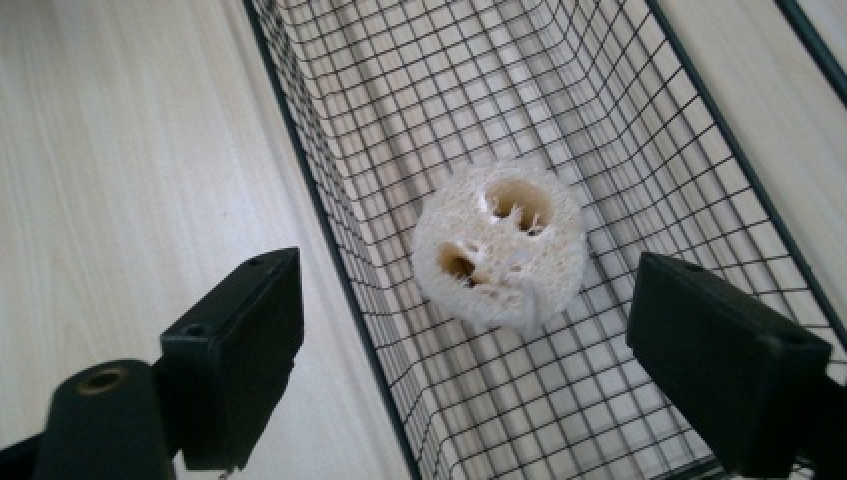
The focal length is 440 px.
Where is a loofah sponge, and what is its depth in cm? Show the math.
Pixel: (498, 241)
Edge pixels: (422, 214), (581, 273)
Span in the image = sqrt((581 - 422)^2 + (273 - 214)^2) = 170 px
True span ≈ 5.7 cm
Depth = focal length * true span / span in the image = 440 * 5.7 / 170 = 14.8 cm
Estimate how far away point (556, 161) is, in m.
0.233
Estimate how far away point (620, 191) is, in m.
0.227
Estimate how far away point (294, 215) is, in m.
0.241
